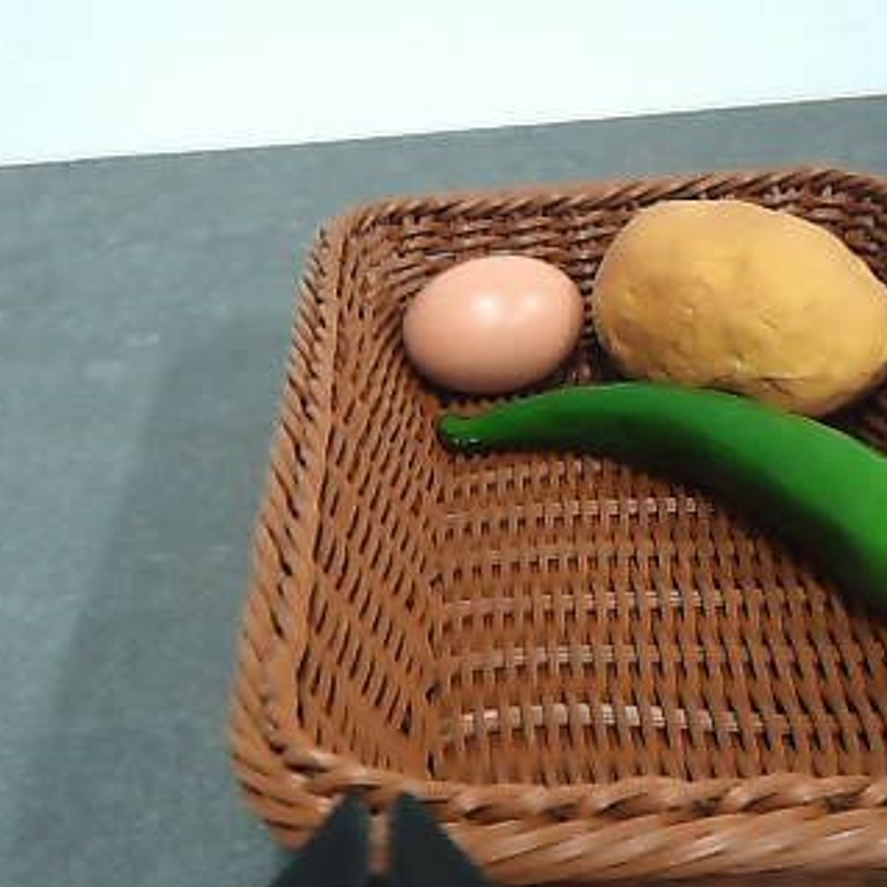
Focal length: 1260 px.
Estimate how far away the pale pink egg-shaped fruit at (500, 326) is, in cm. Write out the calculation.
Actual size ~ 5.6 cm
Edges: (404, 326), (582, 326)
Apparent size = 582 - 404 = 178 px
Distance = focal length * actual size / apparent size = 1260 * 5.6 / 178 = 39.6 cm
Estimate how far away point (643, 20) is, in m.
0.67
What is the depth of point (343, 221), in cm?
41.8
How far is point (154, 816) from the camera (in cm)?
28.3
